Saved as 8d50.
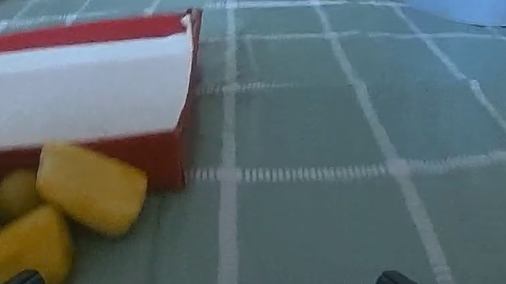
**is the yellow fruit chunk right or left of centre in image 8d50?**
left

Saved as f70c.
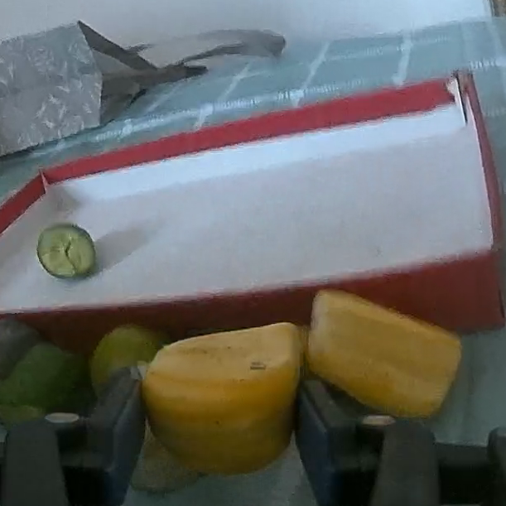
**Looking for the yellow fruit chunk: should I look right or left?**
right

